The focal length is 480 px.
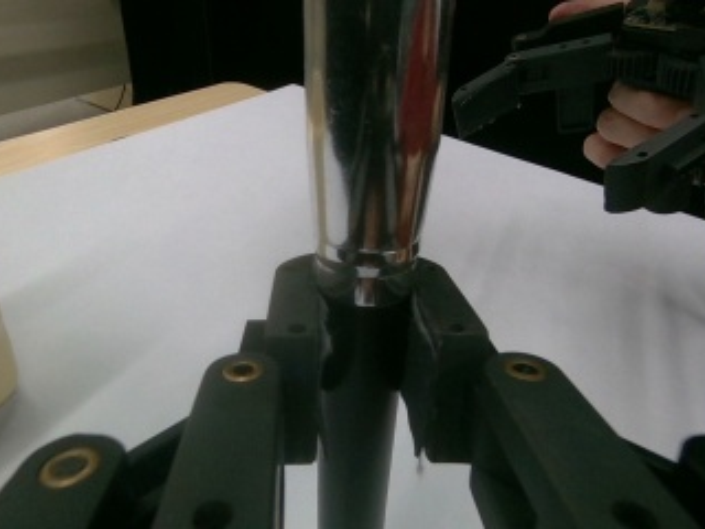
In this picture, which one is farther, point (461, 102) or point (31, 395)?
point (461, 102)

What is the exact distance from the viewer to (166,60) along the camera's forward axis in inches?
50.19

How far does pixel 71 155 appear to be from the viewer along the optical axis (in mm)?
381

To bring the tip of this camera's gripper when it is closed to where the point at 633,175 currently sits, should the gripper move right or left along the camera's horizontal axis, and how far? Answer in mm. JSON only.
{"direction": "right", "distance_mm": 100}

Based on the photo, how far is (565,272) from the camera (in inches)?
14.65

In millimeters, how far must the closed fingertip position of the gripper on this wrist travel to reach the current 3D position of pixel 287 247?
224

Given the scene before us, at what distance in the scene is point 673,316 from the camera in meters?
0.350

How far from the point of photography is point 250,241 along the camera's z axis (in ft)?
1.083

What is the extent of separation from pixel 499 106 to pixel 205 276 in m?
0.195

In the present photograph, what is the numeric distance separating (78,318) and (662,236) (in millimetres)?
471

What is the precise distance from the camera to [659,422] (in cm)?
26.8

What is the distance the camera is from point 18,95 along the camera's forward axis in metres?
1.340

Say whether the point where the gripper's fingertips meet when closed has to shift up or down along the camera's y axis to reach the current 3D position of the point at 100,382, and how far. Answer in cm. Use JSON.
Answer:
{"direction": "down", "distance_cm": 4.9}

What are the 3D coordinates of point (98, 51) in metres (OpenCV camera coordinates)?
(-0.848, -0.710, 1.517)

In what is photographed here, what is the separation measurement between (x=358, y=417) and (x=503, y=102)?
22.1 cm

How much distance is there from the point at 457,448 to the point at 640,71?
236 mm

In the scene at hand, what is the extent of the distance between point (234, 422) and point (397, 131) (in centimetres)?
4.5

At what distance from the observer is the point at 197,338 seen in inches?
9.90

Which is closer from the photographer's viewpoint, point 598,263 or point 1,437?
point 1,437

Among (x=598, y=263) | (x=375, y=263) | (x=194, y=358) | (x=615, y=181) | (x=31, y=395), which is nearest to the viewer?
(x=375, y=263)

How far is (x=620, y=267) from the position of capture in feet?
1.288

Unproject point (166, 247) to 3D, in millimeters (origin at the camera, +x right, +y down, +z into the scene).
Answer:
(-124, -11, 308)

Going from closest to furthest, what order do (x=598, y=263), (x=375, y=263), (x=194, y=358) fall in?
(x=375, y=263)
(x=194, y=358)
(x=598, y=263)

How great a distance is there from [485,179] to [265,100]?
0.891ft

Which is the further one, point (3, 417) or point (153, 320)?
point (153, 320)

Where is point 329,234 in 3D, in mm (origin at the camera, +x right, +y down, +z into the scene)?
(-4, -5, 74)

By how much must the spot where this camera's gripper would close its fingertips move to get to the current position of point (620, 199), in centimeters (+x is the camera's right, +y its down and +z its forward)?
(9.9, -3.2, 7.1)
